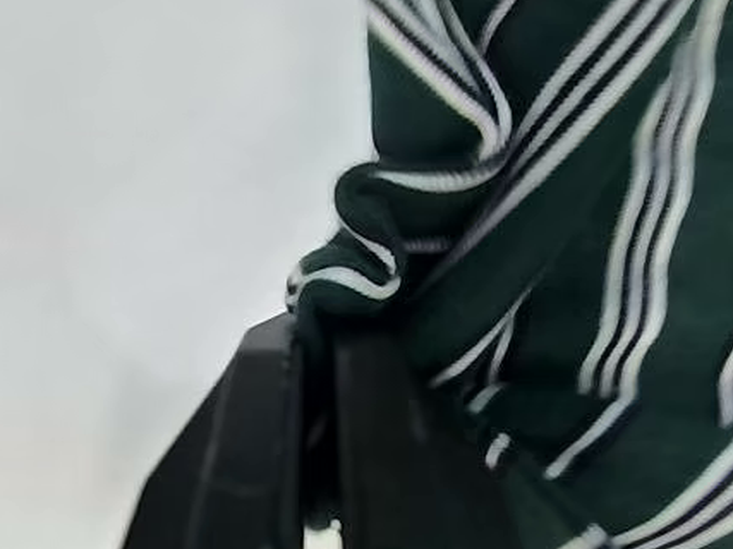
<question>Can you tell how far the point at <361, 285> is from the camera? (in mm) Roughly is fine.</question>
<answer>73mm</answer>
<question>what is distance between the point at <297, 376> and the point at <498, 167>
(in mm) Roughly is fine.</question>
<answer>43mm</answer>
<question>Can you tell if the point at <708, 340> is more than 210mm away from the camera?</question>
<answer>no</answer>
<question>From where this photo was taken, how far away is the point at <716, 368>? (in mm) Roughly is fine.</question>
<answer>100mm</answer>
